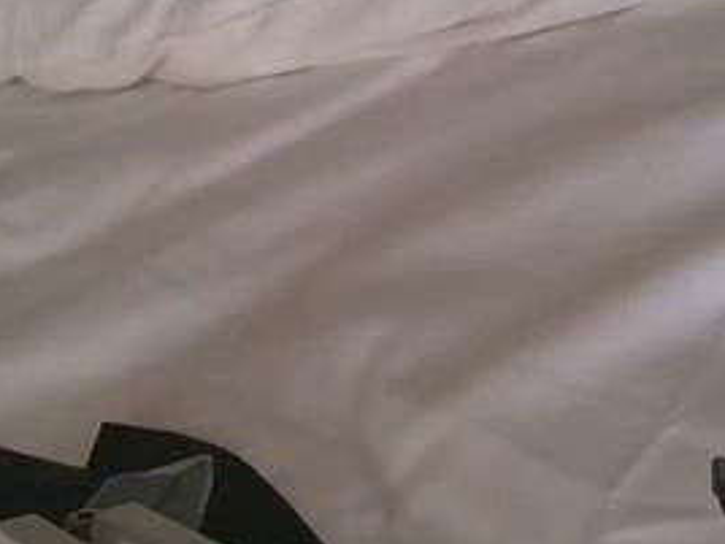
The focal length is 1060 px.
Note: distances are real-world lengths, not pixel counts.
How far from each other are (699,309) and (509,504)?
0.081 metres

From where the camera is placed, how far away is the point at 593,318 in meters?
0.337

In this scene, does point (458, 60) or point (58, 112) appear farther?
point (58, 112)

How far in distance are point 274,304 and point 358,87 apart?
16.0cm

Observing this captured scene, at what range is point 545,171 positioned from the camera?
1.322ft

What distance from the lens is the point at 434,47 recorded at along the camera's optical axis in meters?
0.533

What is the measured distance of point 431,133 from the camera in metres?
0.478

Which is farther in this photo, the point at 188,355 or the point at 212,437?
the point at 188,355

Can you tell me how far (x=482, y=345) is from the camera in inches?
14.16

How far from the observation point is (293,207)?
50.5cm

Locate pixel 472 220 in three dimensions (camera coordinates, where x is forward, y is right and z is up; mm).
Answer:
(411, 43, 20)

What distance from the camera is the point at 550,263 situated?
367 millimetres

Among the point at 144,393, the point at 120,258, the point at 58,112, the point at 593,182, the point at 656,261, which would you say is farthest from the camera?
the point at 58,112

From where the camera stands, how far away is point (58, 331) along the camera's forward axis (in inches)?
21.21

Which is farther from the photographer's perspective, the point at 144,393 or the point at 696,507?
the point at 144,393

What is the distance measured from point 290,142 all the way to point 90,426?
0.178m

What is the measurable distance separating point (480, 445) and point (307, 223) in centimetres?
18.3

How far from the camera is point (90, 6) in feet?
2.451

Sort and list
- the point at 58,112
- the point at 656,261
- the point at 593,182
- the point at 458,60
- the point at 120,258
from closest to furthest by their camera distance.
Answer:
the point at 656,261, the point at 593,182, the point at 458,60, the point at 120,258, the point at 58,112

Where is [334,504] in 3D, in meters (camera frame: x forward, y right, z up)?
(0.349, -0.009, -0.076)

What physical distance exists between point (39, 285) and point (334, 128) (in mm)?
191

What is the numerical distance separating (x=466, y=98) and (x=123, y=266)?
7.79 inches

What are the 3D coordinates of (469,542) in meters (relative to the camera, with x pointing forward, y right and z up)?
(0.309, 0.031, -0.078)
